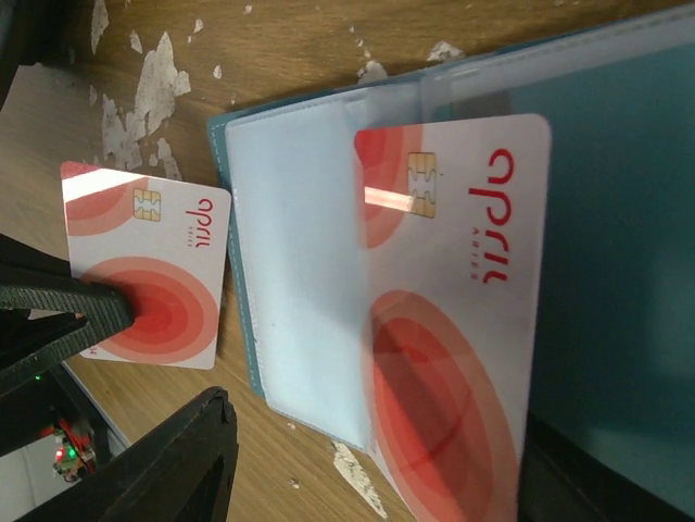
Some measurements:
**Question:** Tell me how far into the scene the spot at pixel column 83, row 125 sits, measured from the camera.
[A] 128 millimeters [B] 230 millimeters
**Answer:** B

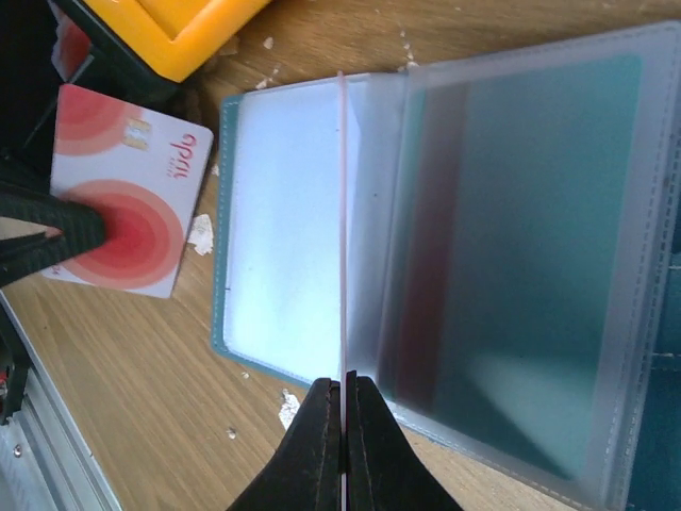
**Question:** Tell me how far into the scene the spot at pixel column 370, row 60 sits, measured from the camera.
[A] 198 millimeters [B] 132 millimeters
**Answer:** B

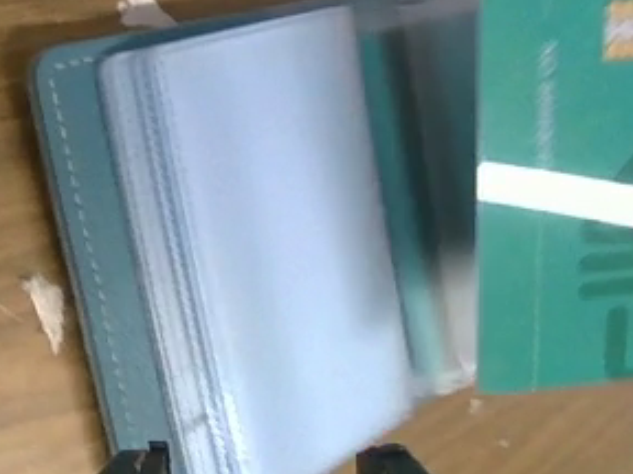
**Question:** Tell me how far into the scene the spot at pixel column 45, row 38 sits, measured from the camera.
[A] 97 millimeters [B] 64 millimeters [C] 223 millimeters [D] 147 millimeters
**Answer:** D

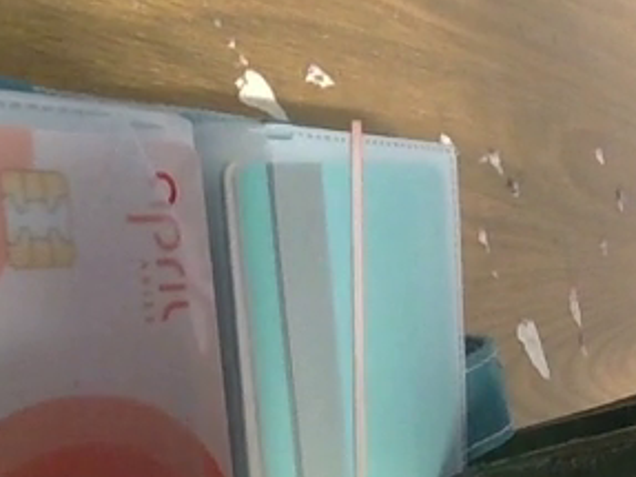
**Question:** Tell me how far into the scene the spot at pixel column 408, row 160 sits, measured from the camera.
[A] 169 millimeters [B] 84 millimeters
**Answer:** A

